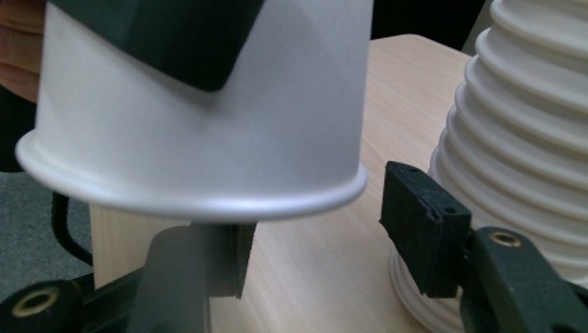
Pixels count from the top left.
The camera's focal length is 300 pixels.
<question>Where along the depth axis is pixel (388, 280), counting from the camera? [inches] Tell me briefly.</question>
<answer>Roughly 8.1 inches from the viewpoint.</answer>
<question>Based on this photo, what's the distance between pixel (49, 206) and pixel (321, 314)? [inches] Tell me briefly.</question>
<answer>About 54.8 inches apart.</answer>
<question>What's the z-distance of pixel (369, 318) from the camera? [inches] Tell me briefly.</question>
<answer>Roughly 7.3 inches from the viewpoint.</answer>
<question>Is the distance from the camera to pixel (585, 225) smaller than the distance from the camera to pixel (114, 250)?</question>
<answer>Yes.</answer>
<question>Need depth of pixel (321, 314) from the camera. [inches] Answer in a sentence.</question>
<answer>The depth is 7.4 inches.</answer>
